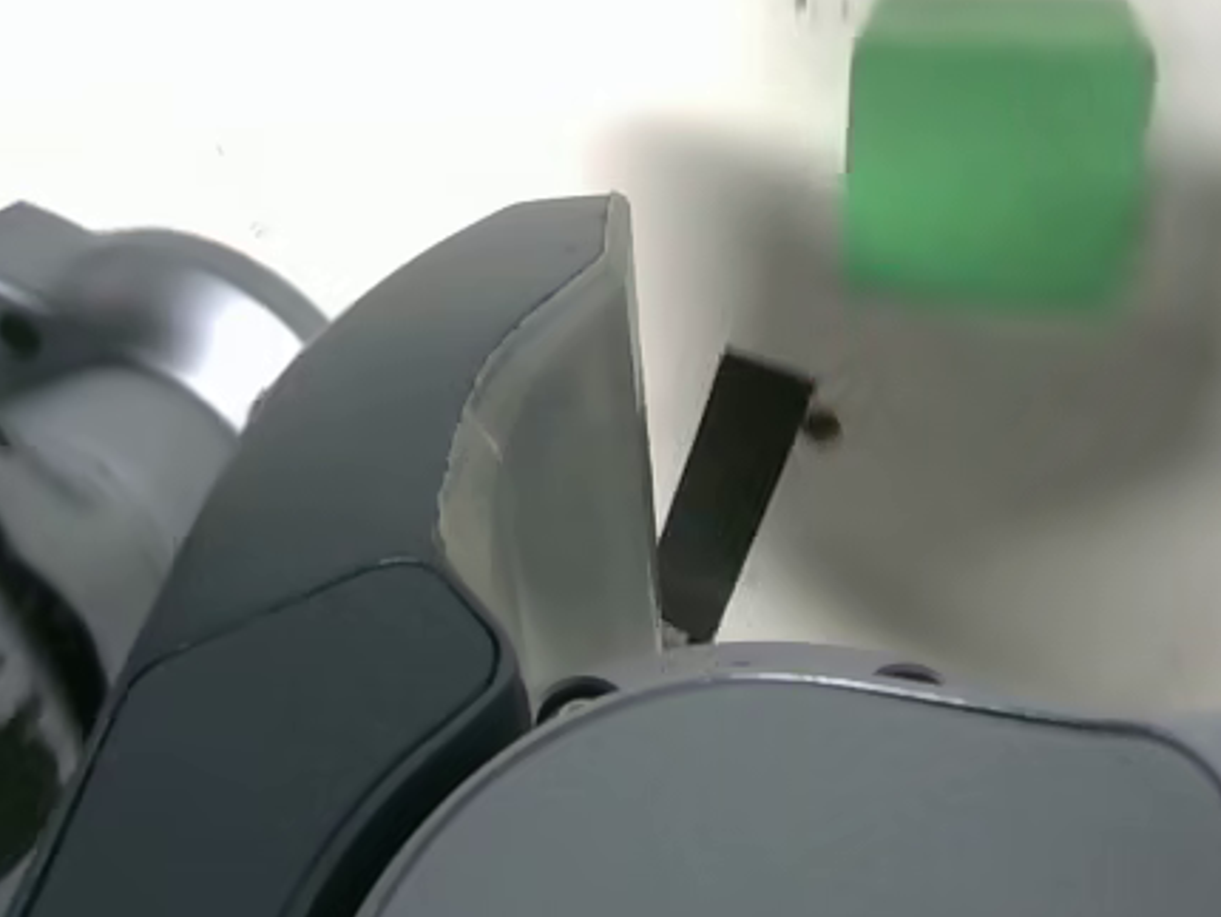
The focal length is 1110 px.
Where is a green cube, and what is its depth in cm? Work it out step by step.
Pixel: (998, 103)
Opposite edges: (847, 140), (1142, 155)
Apparent span = √((1142 − 847)² + (155 − 140)²) = 295 px
True span ≈ 4.6 cm
Depth = focal length × true span / apparent span = 1110 × 4.6 / 295 = 17.3 cm
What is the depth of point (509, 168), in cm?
22.3
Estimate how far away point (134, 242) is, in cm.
25.1
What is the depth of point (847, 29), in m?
0.192
